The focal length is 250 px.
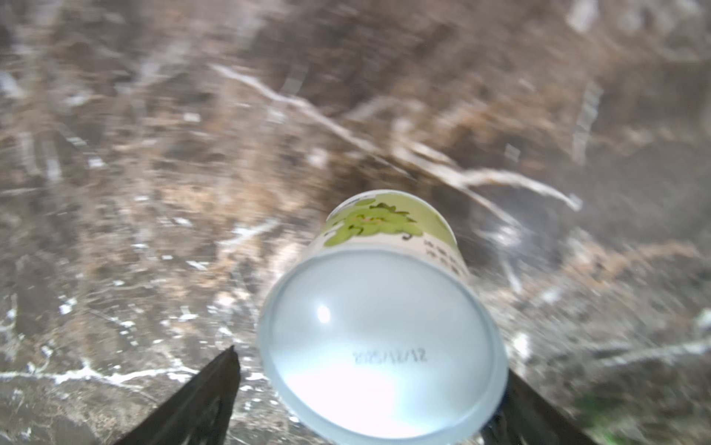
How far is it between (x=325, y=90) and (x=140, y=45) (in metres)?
0.094

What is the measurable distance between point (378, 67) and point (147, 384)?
279 millimetres

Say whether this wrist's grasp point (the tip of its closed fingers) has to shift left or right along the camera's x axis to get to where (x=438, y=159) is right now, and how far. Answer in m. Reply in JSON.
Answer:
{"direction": "right", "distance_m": 0.039}

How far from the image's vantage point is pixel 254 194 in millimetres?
133

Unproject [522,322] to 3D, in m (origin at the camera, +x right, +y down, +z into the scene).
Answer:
(0.087, 0.050, 0.129)

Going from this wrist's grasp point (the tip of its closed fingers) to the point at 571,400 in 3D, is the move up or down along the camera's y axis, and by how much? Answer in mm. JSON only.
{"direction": "down", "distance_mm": 43}

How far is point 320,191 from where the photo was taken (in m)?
0.126

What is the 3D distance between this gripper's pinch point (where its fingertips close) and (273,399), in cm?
12.8

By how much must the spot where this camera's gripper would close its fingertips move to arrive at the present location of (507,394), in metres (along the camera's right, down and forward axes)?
(0.045, -0.004, -0.023)

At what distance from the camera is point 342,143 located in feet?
0.384

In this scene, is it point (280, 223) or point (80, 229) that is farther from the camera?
point (80, 229)

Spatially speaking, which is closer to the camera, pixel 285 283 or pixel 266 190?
pixel 285 283

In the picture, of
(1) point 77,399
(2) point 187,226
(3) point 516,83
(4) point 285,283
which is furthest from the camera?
(1) point 77,399

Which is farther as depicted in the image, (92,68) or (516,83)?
(92,68)

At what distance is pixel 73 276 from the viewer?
0.179m

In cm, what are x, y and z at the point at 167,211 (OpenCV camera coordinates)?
(-11.1, -0.4, 14.6)

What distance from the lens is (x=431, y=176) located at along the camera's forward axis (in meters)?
0.115

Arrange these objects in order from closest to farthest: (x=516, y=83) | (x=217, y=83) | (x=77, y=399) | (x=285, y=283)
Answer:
1. (x=285, y=283)
2. (x=516, y=83)
3. (x=217, y=83)
4. (x=77, y=399)

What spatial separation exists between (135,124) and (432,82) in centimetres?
15.3

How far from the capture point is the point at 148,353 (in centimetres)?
19.2

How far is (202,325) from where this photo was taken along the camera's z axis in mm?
171

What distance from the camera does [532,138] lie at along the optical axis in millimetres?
103

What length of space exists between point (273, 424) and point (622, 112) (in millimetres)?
267

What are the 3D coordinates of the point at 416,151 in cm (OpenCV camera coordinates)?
(2.8, -2.9, 11.2)

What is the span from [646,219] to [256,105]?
178mm

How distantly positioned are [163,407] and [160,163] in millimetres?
118

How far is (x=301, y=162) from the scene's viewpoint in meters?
0.123
